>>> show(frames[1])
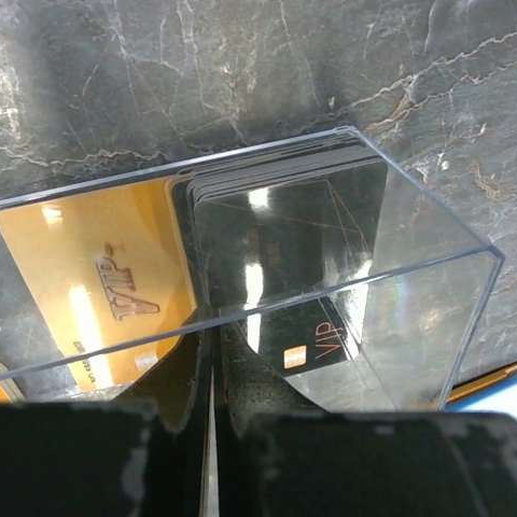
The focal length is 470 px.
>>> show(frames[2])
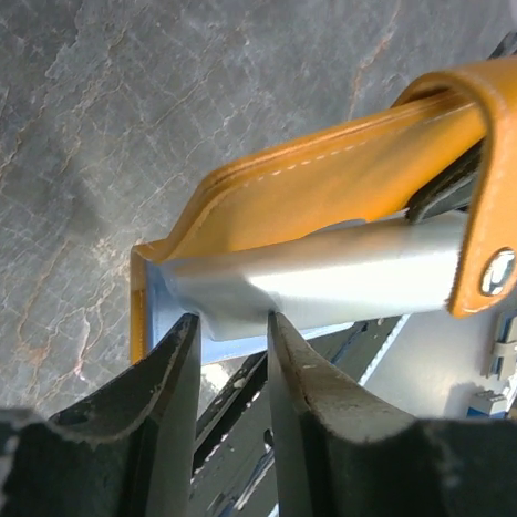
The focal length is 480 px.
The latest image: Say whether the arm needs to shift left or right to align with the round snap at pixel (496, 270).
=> right
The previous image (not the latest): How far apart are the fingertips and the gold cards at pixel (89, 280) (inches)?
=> 1.6 in
